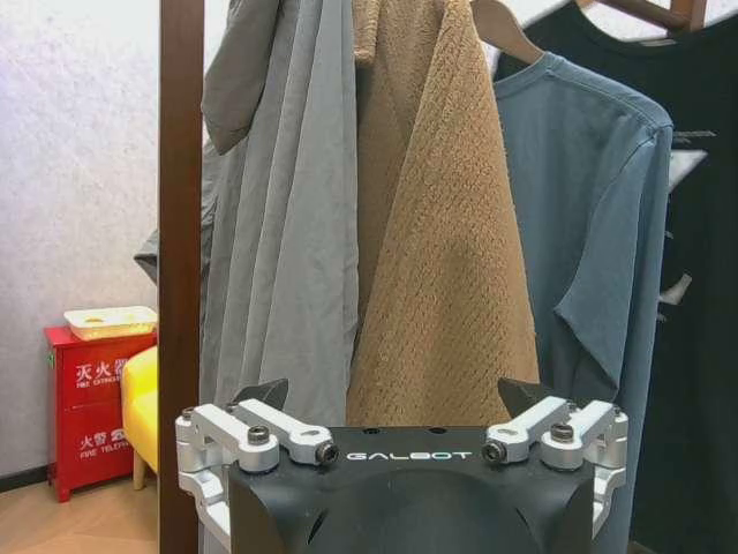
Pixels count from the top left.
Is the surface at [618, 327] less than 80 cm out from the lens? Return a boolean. True
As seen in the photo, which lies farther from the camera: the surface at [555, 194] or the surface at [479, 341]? surface at [555, 194]
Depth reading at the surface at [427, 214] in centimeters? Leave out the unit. 27.6
